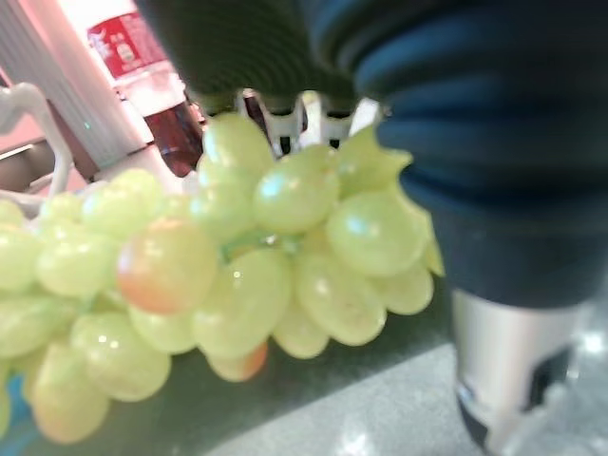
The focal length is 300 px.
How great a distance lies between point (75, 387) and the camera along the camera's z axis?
10.0cm

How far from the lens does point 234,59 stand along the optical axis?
78 millimetres

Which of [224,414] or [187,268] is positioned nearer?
[187,268]

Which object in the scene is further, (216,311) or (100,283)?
(100,283)

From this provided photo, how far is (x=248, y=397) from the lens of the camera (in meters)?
0.111

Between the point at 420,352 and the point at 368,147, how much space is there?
75 mm

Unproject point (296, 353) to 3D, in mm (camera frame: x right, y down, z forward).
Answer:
(-4, 37, 101)

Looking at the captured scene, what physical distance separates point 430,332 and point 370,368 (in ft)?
0.083

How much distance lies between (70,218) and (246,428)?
113 mm

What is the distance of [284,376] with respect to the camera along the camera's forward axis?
0.369 feet

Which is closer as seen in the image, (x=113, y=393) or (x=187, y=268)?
(x=187, y=268)

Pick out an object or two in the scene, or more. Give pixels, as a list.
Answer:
- grapes (237, 286)

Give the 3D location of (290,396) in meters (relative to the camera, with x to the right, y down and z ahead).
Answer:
(-0.007, 0.054, 0.106)

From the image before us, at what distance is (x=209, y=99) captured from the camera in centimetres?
10.2

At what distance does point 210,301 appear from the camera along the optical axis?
0.086 m

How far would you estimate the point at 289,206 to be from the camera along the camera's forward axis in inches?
3.66

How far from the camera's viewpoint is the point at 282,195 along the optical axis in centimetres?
9.3

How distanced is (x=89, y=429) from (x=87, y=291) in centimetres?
4.9
